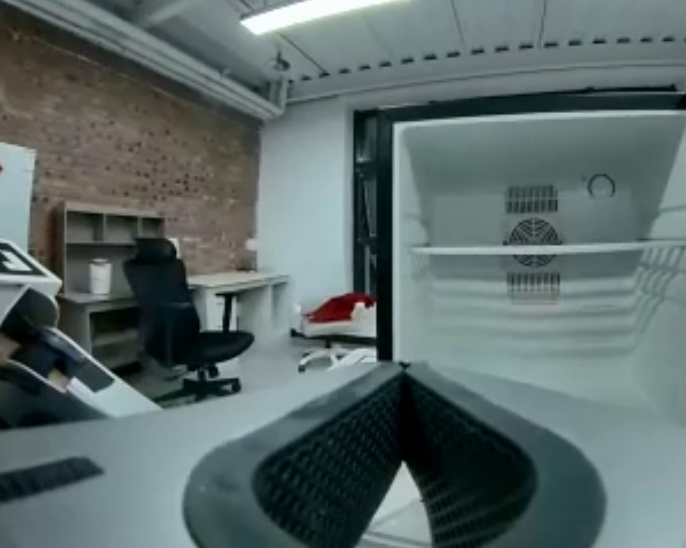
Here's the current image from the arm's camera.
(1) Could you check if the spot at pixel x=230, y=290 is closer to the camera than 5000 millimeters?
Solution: Yes.
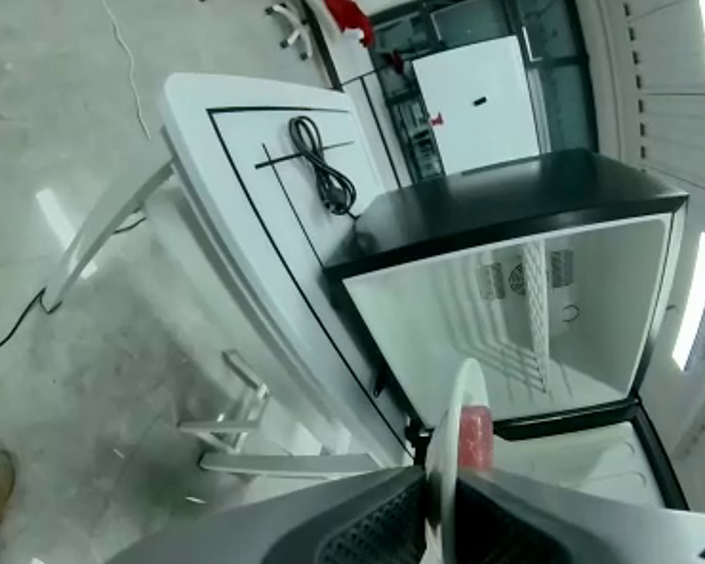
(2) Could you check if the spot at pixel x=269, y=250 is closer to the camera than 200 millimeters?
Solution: No.
